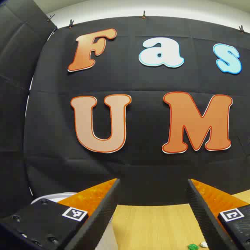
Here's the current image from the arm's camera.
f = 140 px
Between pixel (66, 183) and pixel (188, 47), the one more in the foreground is pixel (188, 47).
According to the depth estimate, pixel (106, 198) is 10.0 cm from the camera.
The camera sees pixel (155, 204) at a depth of 51.5 cm.
